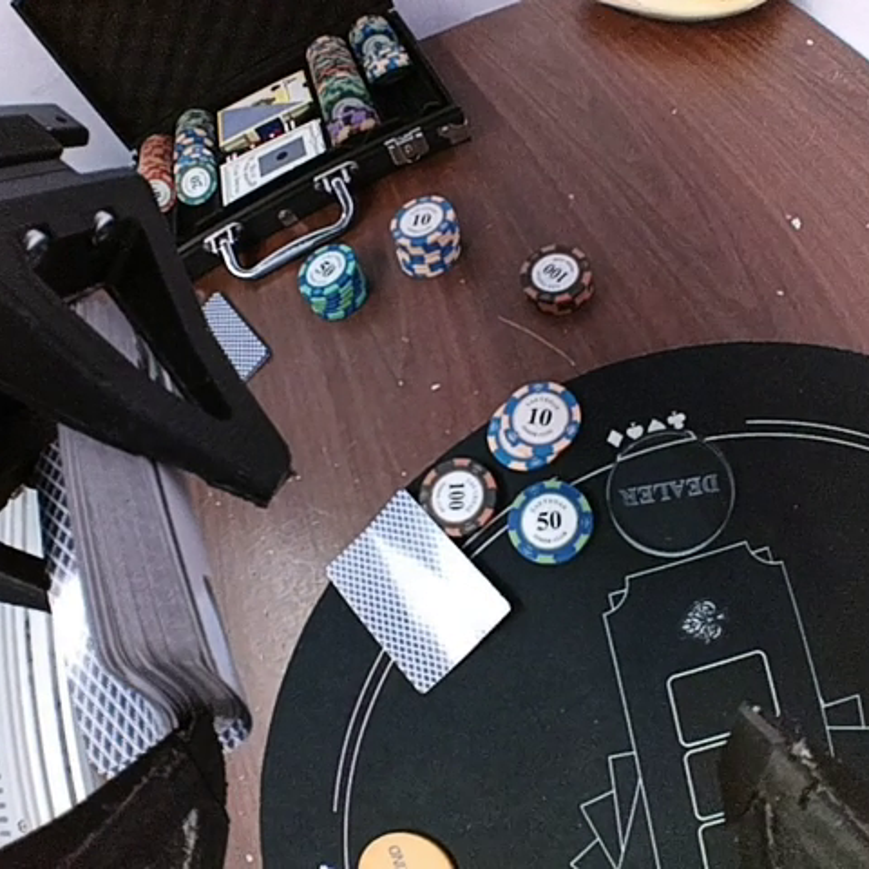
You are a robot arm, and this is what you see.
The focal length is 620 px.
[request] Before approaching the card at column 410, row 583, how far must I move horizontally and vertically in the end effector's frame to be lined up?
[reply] Left: 1.2 in / down: 3.9 in.
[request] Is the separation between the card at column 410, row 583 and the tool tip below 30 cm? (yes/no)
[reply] Yes.
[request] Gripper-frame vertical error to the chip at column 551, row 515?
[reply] Down: 2.5 in.
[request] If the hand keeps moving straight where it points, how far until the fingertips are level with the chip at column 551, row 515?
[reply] 7.2 in.
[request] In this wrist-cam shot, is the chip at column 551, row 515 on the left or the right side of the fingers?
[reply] Right.
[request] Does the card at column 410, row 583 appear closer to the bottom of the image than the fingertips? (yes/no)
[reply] No.
